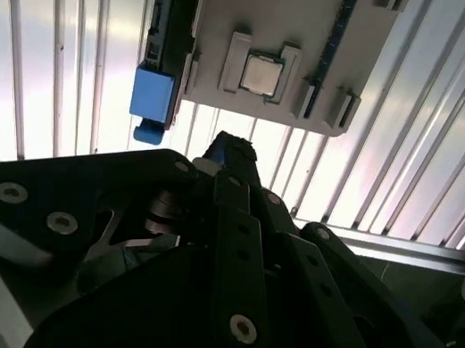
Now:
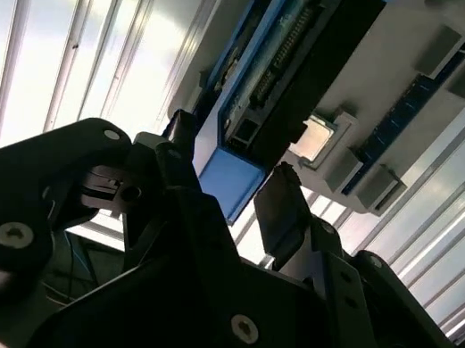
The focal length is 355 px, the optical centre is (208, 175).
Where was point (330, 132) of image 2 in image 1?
[280, 66]
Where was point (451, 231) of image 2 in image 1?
[428, 137]
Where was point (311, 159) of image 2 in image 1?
[271, 94]
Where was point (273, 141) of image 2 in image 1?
[174, 56]
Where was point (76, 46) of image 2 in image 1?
[62, 48]
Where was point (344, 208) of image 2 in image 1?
[320, 136]
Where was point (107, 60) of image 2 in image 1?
[87, 52]
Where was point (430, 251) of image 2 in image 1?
[415, 160]
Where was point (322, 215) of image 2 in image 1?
[302, 146]
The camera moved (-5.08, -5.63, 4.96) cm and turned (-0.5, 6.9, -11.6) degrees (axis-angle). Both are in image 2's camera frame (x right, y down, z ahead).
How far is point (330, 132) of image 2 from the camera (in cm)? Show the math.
In image 1: (280, 66)
Lens distortion: small
Without the rotation = (280, 66) rotated by (0.5, -6.9, 11.6) degrees = (257, 77)
Disparity in x = 257 - 330 = -73 px
Pixels from centre = 257 - 208 = 49 px
Depth = (focal length * move right - pixels from centre * move ahead) / disparity = (355 * (-5.08) - 49 * 4.96) / (-73) = (-1803.4 - 243.04) / (-73) = -2046.44 / (-73) = 28.0 cm
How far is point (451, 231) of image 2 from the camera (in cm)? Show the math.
In image 1: (428, 137)
Lens distortion: small
Without the rotation = (428, 137) rotated by (0.5, -6.9, 11.6) degrees = (376, 174)
Disparity in x = 376 - 451 = -75 px
Pixels from centre = 376 - 208 = 168 px
Depth = (focal length * move right - pixels from centre * move ahead) / disparity = (355 * (-5.08) - 168 * 4.96) / (-75) = (-1803.4 - 833.28) / (-75) = -2636.68 / (-75) = 35.2 cm
